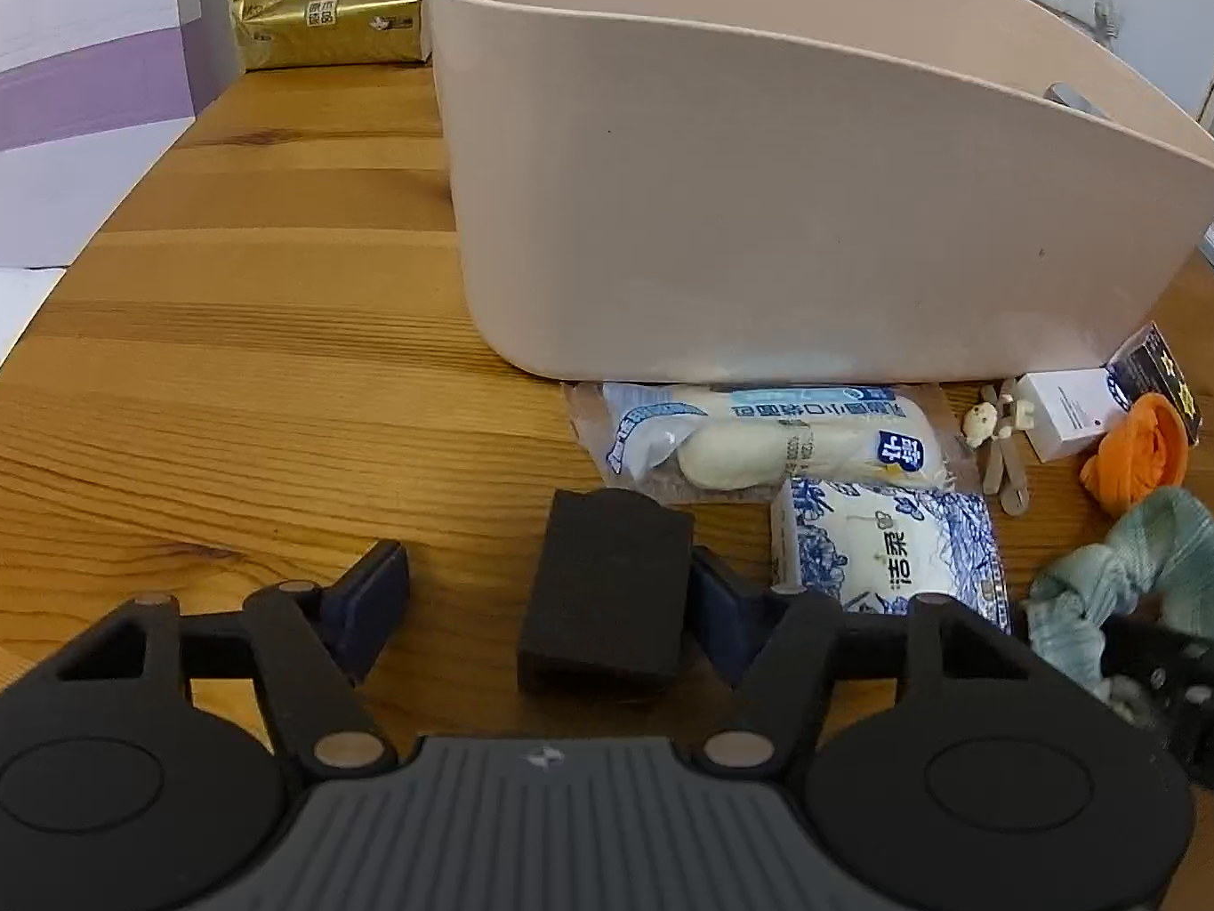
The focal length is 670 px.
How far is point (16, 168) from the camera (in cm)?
53.1
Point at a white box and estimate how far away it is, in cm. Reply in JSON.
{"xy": [1075, 405], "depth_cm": 18.6}
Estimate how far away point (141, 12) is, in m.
0.439
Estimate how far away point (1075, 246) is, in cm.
14.4
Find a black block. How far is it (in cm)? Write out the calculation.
Position in the image: (611, 577)
Edge pixels: (534, 585), (686, 603)
Size in the image = √((686 - 534)² + (603 - 585)²) = 153 px
Real size ≈ 3.1 cm
Depth = focal length × real size / size in the image = 670 × 3.1 / 153 = 13.6 cm
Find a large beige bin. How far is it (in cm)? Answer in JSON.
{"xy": [739, 148], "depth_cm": 12.7}
